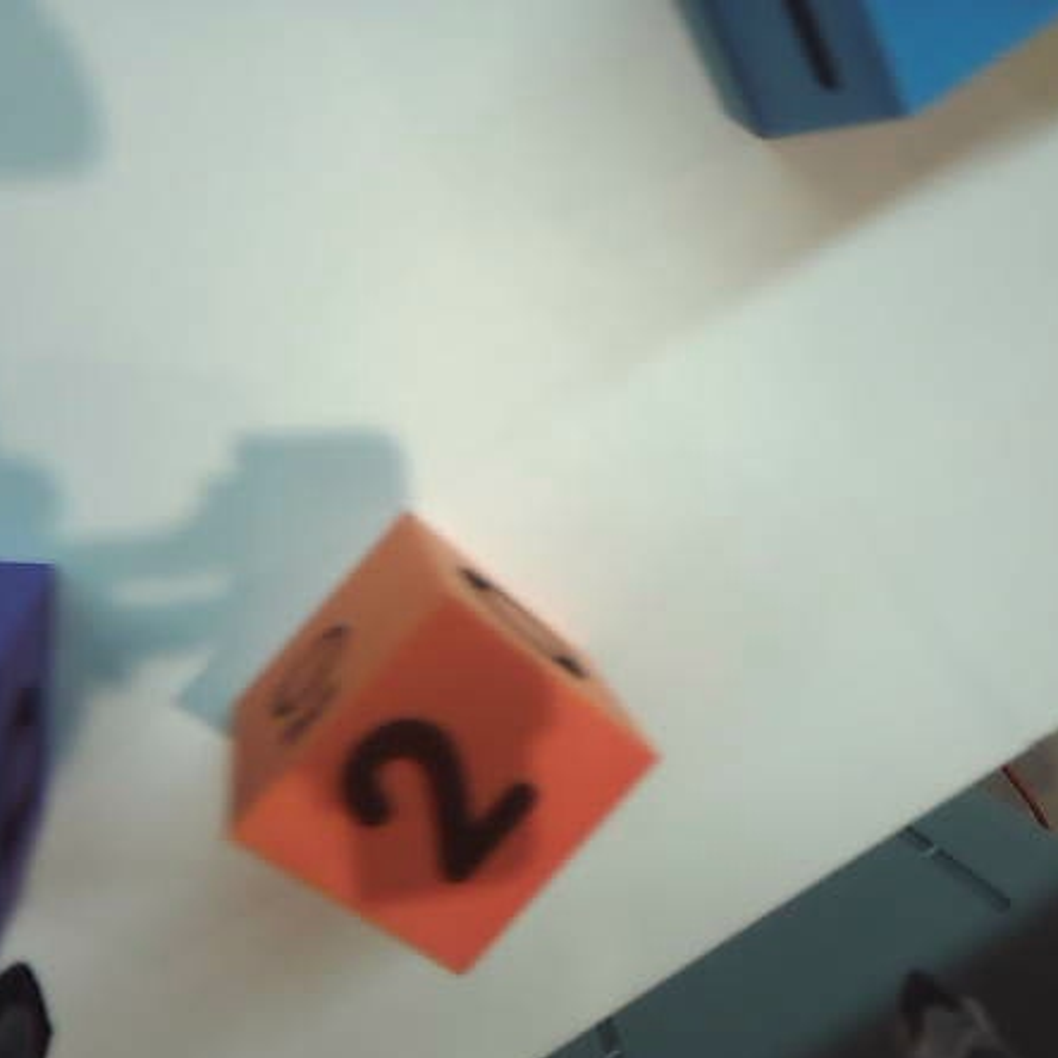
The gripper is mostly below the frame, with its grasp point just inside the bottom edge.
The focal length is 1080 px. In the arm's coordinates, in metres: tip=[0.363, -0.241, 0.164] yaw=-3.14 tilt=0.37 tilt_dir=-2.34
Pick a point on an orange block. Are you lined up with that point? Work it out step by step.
Orange block: pixel (438, 748)
Spot straight below the gripper: (382, 701)
Error right in the picture ≈ 0.009 m
Error up in the picture ≈ -0.009 m
Picture right, in the arm's axes = (cos(yaw), sin(yaw)) = (cos(-3.14), sin(-3.14)) = (-1.000, -0.002)
Picture up, in the arm's axes = (-sin(yaw), cos(yaw)) = (0.002, -1.000)
Move = error right · picture right + error up · picture up = 0.009 · (-1.000, -0.002) + (-0.009) · (0.002, -1.000) = (-0.009, 0.009) m
Target = tip + move = (0.363, -0.241) + (-0.009, 0.009) = (0.354, -0.232) m
Distance to move = √((-0.009)² + 0.009²) = 0.013 m
Lined up (within 0.02 m)? 0.013 < 0.02, so yes
